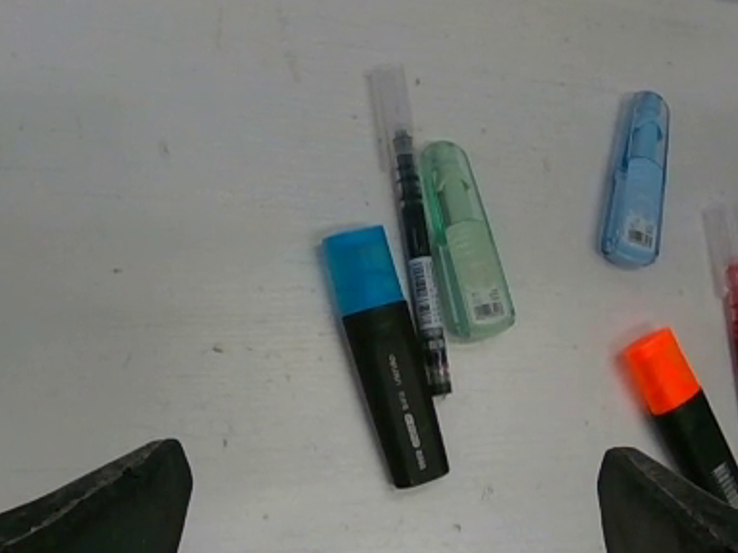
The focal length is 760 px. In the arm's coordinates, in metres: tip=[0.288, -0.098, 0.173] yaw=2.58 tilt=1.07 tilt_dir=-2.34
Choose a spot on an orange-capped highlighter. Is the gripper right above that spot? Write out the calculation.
Orange-capped highlighter: pixel (686, 422)
Going straight down, the gripper lands at: (269, 475)
Gap right in the image ≈ 0.181 m
Gap up in the image ≈ 0.024 m
Image right, in the arm's axes = (cos(yaw), sin(yaw)) = (cos(2.58), sin(2.58)) = (-0.846, 0.533)
Image up, in the arm's axes = (-sin(yaw), cos(yaw)) = (-0.533, -0.846)
Move = gap right * image right + gap up * image up = 0.181 * (-0.846, 0.533) + 0.024 * (-0.533, -0.846) = (-0.166, 0.076) m
Goal = tip + move = (0.288, -0.098) + (-0.166, 0.076) = (0.122, -0.022) m
Distance to move = sqrt((-0.166)^2 + 0.076^2) = 0.183 m
Lined up (within 0.02 m)? 0.183 >= 0.02, so no
